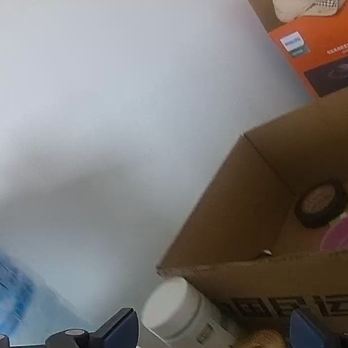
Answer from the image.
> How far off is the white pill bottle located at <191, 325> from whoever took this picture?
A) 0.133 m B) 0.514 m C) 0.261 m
C)
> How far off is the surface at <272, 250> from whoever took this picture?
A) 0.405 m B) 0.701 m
A)
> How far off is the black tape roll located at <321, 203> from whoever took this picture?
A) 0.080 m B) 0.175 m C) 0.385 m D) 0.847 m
C)
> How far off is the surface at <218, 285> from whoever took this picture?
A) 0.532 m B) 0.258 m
B)
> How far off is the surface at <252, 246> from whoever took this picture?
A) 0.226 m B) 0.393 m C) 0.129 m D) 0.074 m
B)
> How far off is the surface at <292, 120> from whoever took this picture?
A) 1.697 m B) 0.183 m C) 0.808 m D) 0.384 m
D)
